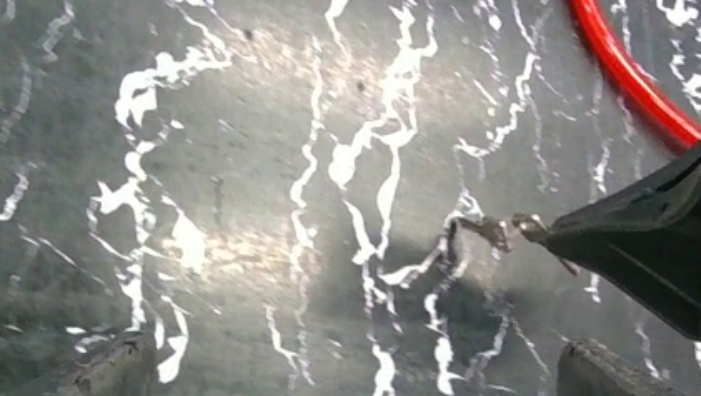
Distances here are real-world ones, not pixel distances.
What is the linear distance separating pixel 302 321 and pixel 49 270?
11.9 cm

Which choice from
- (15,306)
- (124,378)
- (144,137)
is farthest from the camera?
(144,137)

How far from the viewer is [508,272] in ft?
1.283

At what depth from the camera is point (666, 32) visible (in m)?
0.464

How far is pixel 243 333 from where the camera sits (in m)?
0.342

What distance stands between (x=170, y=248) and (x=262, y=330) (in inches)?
2.29

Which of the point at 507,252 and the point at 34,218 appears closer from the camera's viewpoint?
the point at 34,218

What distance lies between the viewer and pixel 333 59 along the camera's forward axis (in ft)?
1.283

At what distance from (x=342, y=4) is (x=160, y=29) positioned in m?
0.098

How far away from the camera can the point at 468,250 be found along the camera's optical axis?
1.270 ft

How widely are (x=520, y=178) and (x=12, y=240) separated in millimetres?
262

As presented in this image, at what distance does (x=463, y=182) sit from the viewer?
396mm

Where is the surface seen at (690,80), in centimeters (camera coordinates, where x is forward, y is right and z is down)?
(46.1, 21.6, -7.4)

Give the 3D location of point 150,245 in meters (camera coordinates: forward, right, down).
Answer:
(0.340, -0.094, 0.023)

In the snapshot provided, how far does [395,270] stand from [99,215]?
147 mm

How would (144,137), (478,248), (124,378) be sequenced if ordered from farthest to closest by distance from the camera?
(478,248) > (144,137) > (124,378)

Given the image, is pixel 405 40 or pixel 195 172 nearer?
pixel 195 172

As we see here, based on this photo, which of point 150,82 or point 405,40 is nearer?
point 150,82

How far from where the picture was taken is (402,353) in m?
0.362

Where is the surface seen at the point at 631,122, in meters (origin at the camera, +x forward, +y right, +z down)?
(0.439, 0.171, -0.045)

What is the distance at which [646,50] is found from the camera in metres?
0.456

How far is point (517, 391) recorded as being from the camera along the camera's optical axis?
37.6 cm

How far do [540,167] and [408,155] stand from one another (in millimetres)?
81
